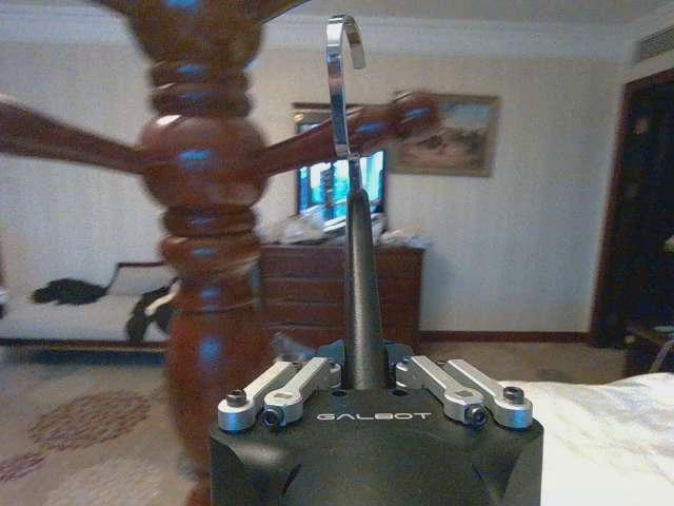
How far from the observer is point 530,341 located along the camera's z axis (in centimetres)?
351.4

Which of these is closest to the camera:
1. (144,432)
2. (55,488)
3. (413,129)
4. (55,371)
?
(413,129)

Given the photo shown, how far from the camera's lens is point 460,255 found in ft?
11.11

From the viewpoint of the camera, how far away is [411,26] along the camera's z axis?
3.05 m

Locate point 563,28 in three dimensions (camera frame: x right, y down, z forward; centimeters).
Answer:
(169.4, -172.2, 307.9)

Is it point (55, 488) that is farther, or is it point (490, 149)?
point (490, 149)

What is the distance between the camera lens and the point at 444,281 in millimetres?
3424

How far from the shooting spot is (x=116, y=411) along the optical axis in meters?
2.37

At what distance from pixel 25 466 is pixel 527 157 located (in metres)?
3.68

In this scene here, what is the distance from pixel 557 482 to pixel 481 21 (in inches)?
121.80

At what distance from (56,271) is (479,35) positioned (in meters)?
3.79

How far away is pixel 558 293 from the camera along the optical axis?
3462 mm

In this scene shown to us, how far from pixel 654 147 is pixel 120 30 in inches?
157.66

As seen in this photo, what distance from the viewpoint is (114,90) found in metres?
3.09

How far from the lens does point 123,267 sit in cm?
327.7

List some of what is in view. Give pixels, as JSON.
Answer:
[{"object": "clothes hanger", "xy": [337, 80]}]

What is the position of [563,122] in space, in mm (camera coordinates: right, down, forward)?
(1764, -1060, 3212)

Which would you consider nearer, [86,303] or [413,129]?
[413,129]
